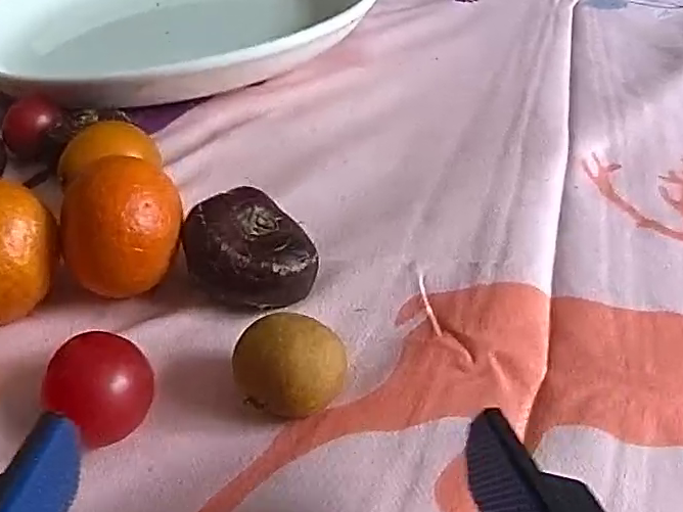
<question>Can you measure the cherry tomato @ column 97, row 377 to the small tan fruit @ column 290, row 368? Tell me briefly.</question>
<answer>Approximately 4.8 cm.</answer>
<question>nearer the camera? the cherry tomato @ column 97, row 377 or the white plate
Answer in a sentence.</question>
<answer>It's the cherry tomato.</answer>
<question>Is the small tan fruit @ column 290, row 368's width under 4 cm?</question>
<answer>Yep</answer>
